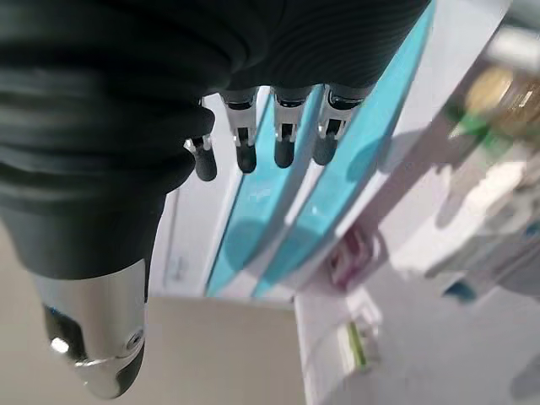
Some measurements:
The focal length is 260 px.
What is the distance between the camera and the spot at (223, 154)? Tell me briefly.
It's about 26.4 cm away.

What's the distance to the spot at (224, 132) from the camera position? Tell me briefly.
The camera is 24.9 cm from the spot at (224, 132).

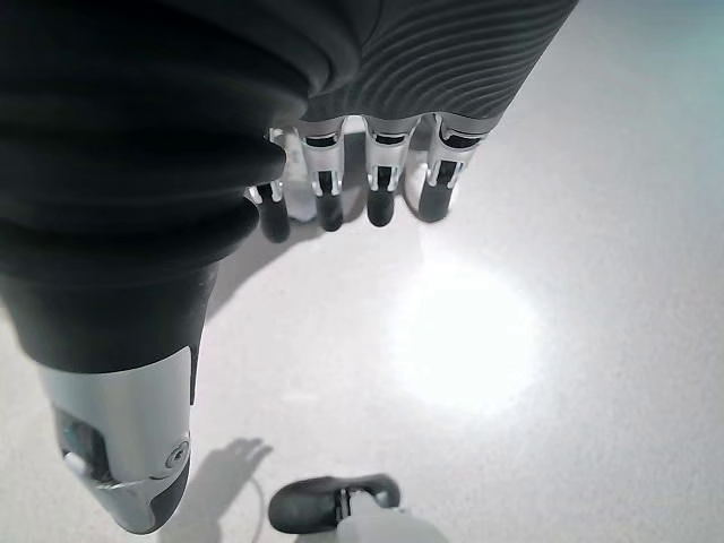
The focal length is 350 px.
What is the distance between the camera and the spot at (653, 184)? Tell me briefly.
It's about 60.1 cm away.

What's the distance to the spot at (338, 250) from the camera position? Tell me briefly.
The camera is 59.2 cm from the spot at (338, 250).

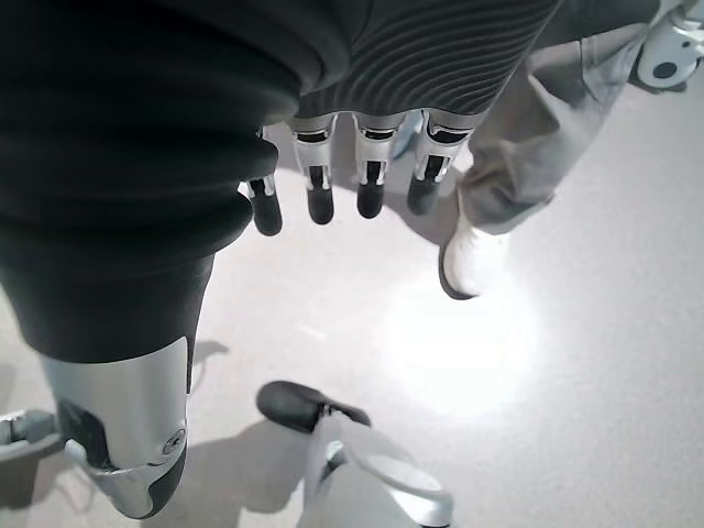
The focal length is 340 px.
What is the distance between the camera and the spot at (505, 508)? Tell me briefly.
It's about 49.8 cm away.

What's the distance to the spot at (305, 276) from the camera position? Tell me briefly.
The camera is 57.5 cm from the spot at (305, 276).

